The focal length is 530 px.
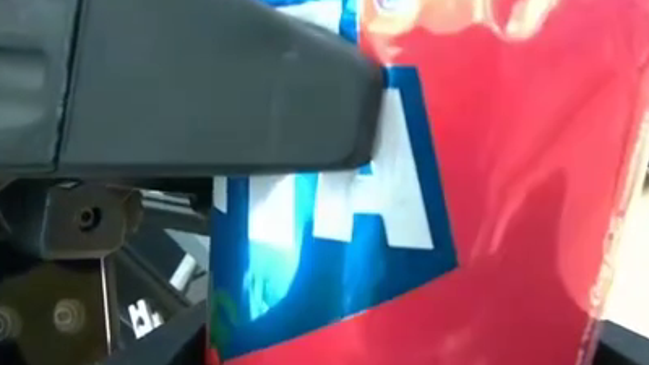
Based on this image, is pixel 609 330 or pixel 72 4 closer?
pixel 72 4

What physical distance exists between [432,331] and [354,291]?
0.01m

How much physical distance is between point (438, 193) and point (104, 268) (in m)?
0.11

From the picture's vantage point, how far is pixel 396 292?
2.38 inches

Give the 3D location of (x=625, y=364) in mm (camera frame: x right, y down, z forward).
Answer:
(45, 27, 75)

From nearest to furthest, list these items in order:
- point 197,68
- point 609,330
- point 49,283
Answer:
point 197,68, point 609,330, point 49,283

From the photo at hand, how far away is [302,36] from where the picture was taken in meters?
0.05

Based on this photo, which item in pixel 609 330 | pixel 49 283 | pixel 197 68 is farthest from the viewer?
pixel 49 283

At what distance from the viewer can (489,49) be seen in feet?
0.18

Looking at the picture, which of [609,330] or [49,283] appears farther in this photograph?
[49,283]

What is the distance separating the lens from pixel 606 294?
0.07 m

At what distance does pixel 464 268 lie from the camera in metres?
0.06

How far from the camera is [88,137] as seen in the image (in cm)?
5.8

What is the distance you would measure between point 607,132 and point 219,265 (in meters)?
0.05

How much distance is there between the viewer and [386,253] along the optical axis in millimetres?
60

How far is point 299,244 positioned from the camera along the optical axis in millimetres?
62

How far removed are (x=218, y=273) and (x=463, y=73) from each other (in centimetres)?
4.1

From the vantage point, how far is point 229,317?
0.231 ft

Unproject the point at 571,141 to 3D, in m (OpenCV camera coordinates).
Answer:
(0.028, -0.005, 0.059)

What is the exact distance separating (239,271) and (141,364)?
2.1cm

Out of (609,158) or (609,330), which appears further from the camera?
(609,330)

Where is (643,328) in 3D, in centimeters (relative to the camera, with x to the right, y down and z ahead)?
(17.2, 7.9, 27.1)

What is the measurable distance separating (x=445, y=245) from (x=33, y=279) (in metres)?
0.10
